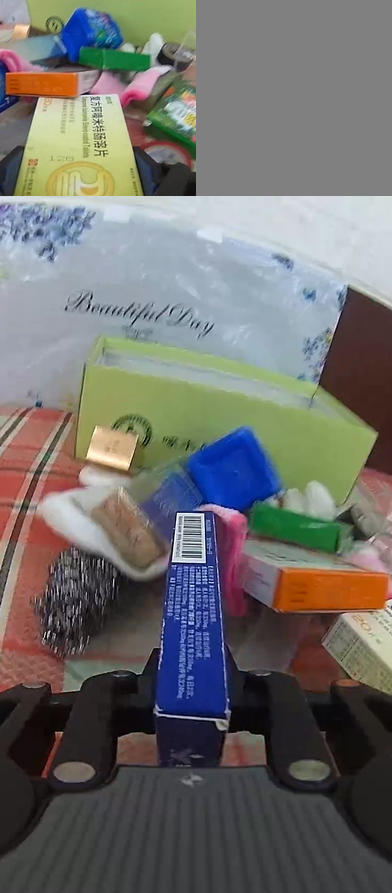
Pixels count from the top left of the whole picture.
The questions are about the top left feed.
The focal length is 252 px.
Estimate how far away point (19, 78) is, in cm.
21.0
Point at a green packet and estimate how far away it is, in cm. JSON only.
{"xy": [187, 122], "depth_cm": 19.4}
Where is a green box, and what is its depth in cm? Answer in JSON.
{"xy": [115, 59], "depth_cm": 26.5}
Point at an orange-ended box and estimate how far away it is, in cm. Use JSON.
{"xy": [41, 83], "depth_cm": 19.8}
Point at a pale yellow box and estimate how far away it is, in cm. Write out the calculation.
Location: (76, 151)
Edges: (22, 159), (134, 157)
Size in the image = √((134 − 22)² + (159 − 157)²) = 112 px
True size ≈ 5.6 cm
Distance from the camera = focal length × true size / size in the image = 252 × 5.6 / 112 = 12.6 cm
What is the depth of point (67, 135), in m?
0.14
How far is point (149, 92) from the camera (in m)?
0.21
